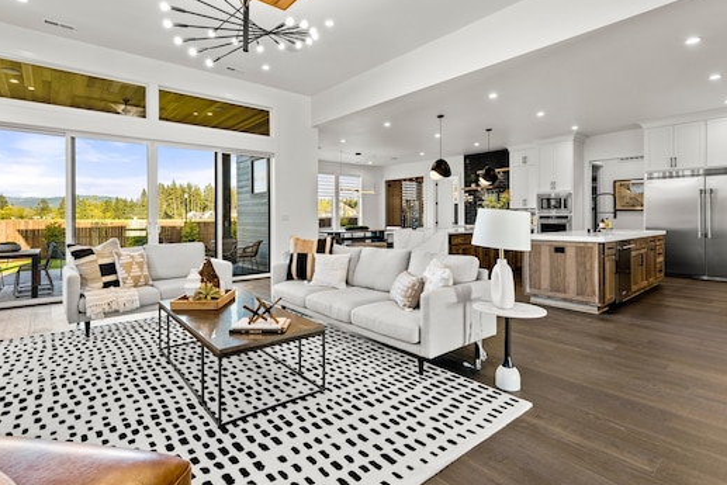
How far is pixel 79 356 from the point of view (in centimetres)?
309

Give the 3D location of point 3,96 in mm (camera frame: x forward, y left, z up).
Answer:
(4304, 4266, 1735)

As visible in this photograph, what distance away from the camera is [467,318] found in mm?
3090

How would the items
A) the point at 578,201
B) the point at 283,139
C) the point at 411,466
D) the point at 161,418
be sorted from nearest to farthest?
the point at 411,466 → the point at 161,418 → the point at 283,139 → the point at 578,201

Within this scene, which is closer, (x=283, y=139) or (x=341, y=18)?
(x=341, y=18)

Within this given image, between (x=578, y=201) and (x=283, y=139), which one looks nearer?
(x=283, y=139)

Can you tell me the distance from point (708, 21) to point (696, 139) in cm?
432

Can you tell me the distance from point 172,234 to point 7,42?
2.94 meters

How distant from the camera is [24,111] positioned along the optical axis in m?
4.39

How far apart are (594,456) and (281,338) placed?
1.76 m

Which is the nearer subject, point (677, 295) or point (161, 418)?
point (161, 418)

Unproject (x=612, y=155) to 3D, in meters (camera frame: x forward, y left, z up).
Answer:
(8.23, -5.20, 1.85)

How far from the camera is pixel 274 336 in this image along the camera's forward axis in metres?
2.45

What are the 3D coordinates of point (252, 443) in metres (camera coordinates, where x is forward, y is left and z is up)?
(2.02, 0.58, -1.04)

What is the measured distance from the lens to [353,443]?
2035mm

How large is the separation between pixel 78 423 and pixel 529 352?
10.8ft

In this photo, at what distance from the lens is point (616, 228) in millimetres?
8504

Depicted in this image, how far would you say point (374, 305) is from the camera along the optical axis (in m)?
3.31

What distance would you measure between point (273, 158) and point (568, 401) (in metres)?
5.52

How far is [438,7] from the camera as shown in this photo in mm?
3807

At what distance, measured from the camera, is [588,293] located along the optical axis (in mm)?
4790

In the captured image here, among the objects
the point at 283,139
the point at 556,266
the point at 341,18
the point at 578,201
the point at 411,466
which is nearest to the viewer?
the point at 411,466

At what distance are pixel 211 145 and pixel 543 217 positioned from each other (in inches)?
278
